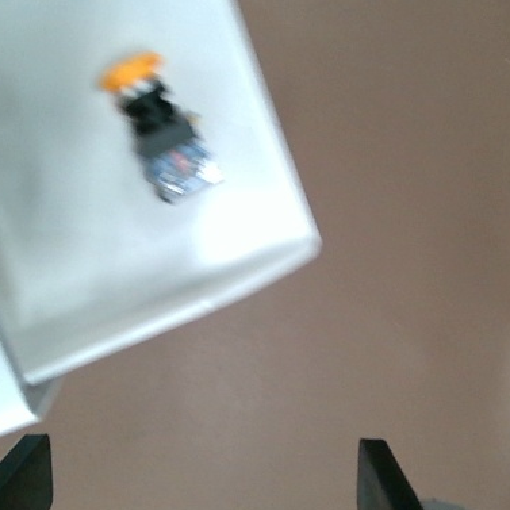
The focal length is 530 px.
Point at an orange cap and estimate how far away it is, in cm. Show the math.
Position in the image: (140, 68)
Edges: (101, 82), (161, 60)
Span in pixels = √((161 - 101)² + (82 - 60)²) = 64 px
Real span ≈ 3.8 cm
Distance from the camera = focal length × real span / span in pixels = 530 × 3.8 / 64 = 31.5 cm
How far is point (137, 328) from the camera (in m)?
0.274
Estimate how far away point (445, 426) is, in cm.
60.0
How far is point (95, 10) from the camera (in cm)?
31.0
